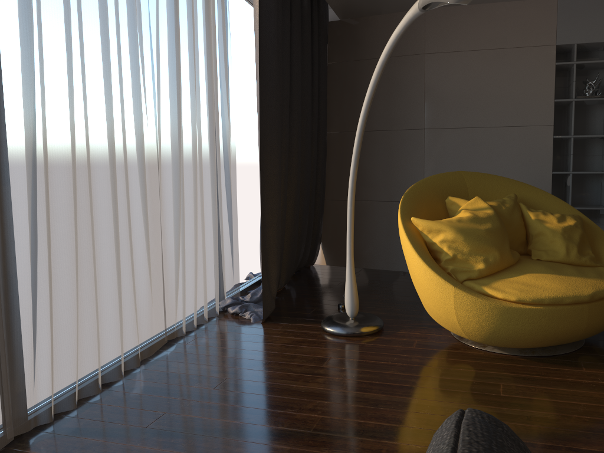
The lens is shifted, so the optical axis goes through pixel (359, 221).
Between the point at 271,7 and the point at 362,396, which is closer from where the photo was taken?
the point at 362,396

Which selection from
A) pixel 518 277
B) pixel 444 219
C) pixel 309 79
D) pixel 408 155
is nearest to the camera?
pixel 518 277

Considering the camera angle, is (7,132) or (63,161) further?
(63,161)

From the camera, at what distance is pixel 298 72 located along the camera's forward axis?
4.18 metres

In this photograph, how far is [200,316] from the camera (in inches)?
134

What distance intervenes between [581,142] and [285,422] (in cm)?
403

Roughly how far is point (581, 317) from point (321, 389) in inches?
54.8

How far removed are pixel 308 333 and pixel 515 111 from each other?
9.31 feet

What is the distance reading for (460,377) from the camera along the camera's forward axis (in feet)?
8.40

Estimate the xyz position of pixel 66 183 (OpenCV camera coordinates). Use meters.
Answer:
(-1.22, -0.16, 2.16)

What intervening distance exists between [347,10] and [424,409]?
152 inches

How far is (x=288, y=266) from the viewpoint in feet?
14.3

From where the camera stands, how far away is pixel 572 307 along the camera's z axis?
2.68m

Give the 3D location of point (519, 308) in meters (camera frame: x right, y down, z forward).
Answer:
(0.81, 0.44, 2.61)

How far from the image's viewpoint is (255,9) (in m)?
3.32

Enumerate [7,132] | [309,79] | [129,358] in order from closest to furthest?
[7,132]
[129,358]
[309,79]

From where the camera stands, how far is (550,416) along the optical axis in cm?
215

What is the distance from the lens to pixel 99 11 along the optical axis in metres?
2.34

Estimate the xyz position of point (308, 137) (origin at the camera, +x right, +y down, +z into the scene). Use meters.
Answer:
(-0.45, -0.74, 4.57)

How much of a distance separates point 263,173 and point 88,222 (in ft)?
4.65

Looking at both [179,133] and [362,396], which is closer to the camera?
[362,396]

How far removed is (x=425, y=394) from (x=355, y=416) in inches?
14.9

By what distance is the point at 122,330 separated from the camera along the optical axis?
2.53m
